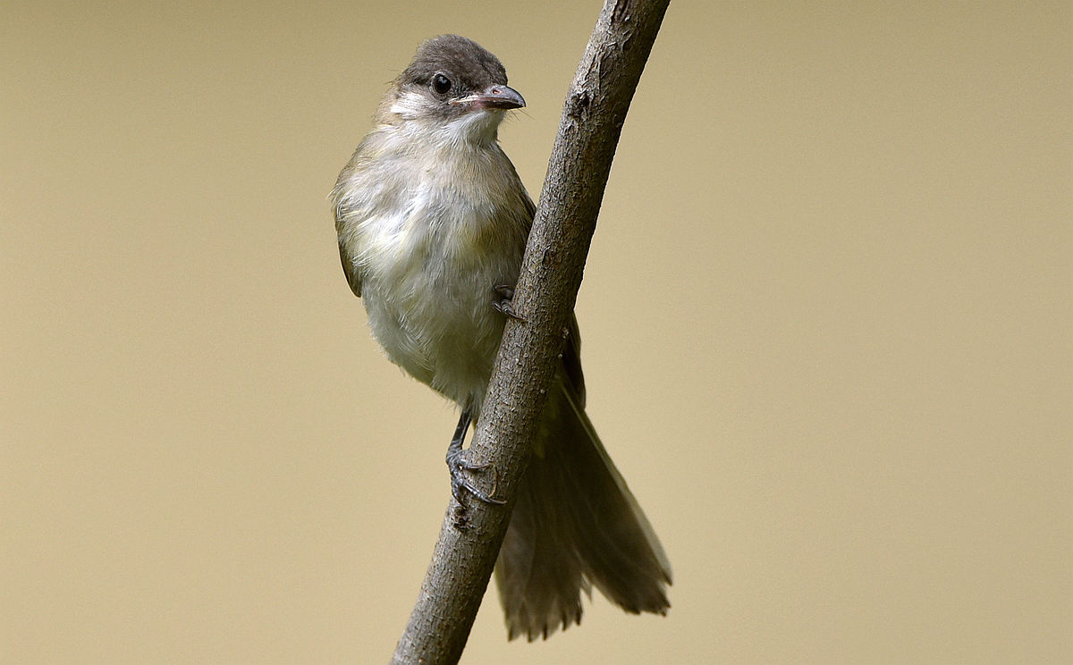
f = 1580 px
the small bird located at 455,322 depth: 41 centimeters
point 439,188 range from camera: 40 centimeters
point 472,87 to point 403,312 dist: 6 centimeters
